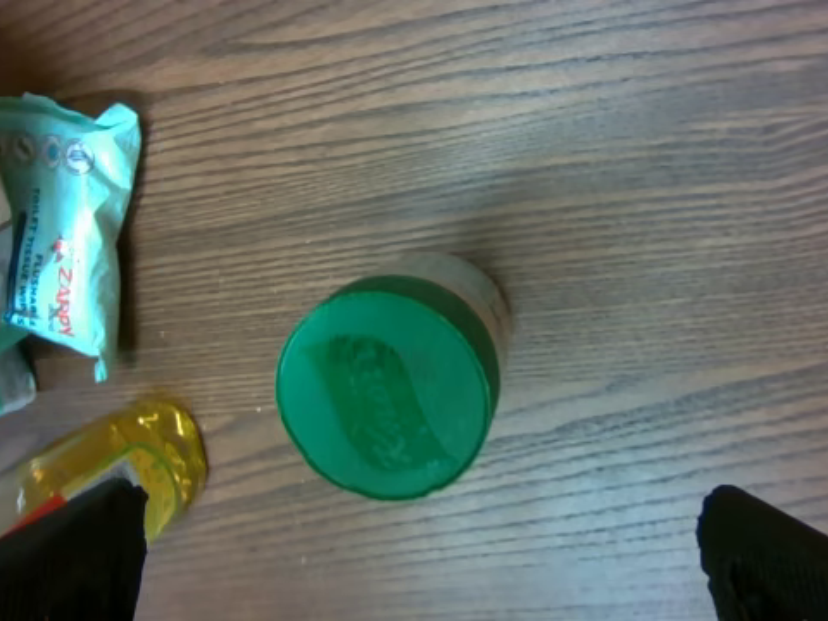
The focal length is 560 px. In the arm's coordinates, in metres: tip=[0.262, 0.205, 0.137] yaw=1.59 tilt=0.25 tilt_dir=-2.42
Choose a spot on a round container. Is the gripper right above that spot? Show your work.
Round container: at (392, 361)
Going straight down, the gripper lands at: (473, 381)
Gap right in the image ≈ -0.023 m
Gap up in the image ≈ 0.004 m
Image right, in the arm's axes = (cos(yaw), sin(yaw)) = (cos(1.59), sin(1.59)) = (-0.019, 1.000)
Image up, in the arm's axes = (-sin(yaw), cos(yaw)) = (-1.000, -0.019)
Move = gap right * image right + gap up * image up = -0.023 * (-0.019, 1.000) + 0.004 * (-1.000, -0.019) = (-0.004, -0.023) m
Target = tip + move = (0.262, 0.205) + (-0.004, -0.023) = (0.258, 0.182) m
Distance to move = sqrt((-0.004)^2 + (-0.023)^2) = 0.023 m
Lined up (within 0.02 m)? 0.023 >= 0.02, so no
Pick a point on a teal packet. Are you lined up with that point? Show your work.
Teal packet: at (69, 152)
Going straight down, the gripper lands at: (473, 381)
Gap right in the image ≈ -0.175 m
Gap up in the image ≈ 0.063 m
Image right, in the arm's axes = (cos(yaw), sin(yaw)) = (cos(1.59), sin(1.59)) = (-0.019, 1.000)
Image up, in the arm's axes = (-sin(yaw), cos(yaw)) = (-1.000, -0.019)
Move = gap right * image right + gap up * image up = -0.175 * (-0.019, 1.000) + 0.063 * (-1.000, -0.019) = (-0.060, -0.176) m
Target = tip + move = (0.262, 0.205) + (-0.060, -0.176) = (0.202, 0.029) m
Distance to move = sqrt((-0.060)^2 + (-0.176)^2) = 0.186 m
Lined up (within 0.02 m)? 0.186 >= 0.02, so no
